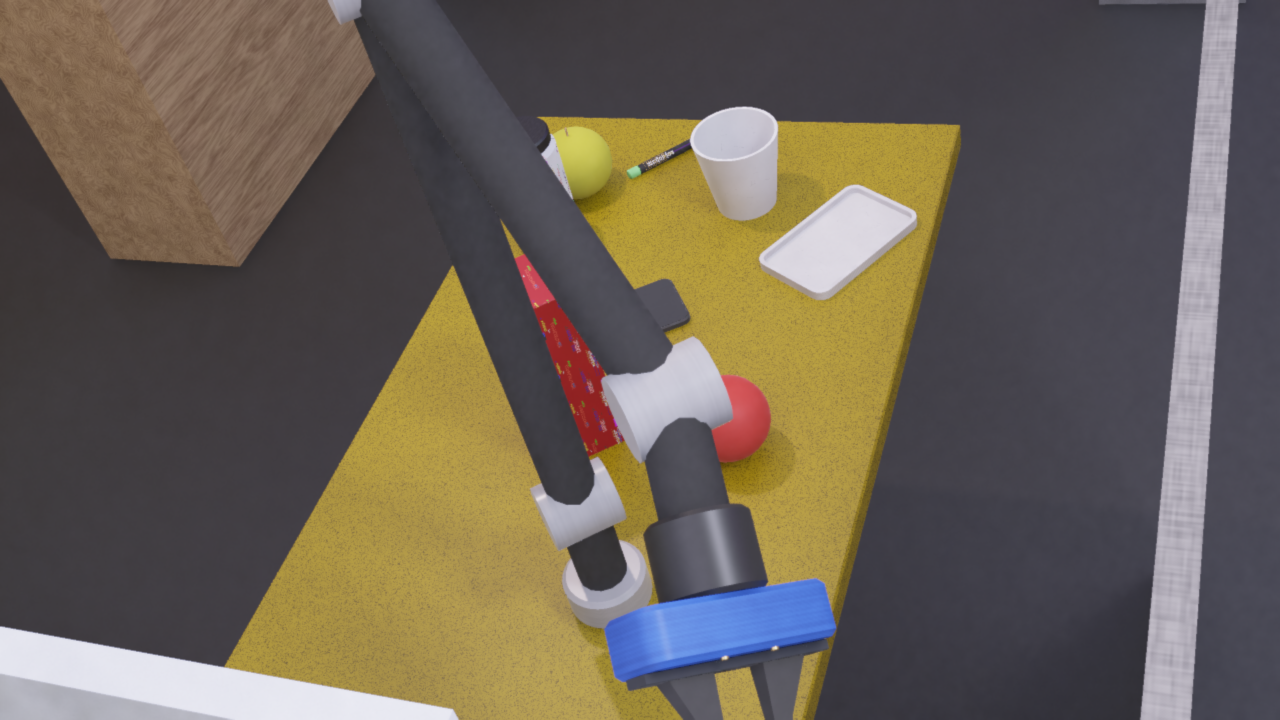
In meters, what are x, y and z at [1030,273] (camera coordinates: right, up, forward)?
(0.662, 0.147, 2.456)

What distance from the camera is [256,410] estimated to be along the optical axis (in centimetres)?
261.5

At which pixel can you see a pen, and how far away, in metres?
(659, 159), 1.611 metres

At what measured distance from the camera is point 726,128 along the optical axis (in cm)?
152.2

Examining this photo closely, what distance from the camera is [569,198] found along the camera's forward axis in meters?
0.84

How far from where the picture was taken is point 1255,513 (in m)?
2.03

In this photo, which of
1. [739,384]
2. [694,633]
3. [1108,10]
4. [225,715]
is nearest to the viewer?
[225,715]

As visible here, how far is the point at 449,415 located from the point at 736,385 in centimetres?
30.9

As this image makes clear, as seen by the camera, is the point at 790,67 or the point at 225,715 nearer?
the point at 225,715

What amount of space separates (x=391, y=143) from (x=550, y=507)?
2171mm

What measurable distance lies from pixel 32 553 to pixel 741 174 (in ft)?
5.28

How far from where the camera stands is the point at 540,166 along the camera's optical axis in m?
0.83

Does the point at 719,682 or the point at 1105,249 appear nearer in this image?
the point at 719,682

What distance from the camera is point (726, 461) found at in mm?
1268

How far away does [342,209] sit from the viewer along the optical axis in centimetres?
300.1

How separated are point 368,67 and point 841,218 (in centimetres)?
207.7

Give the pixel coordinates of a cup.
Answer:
[742, 176]

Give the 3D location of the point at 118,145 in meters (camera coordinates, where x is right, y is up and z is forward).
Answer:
(-0.997, 0.410, 2.767)

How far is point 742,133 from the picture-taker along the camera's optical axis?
152.6cm
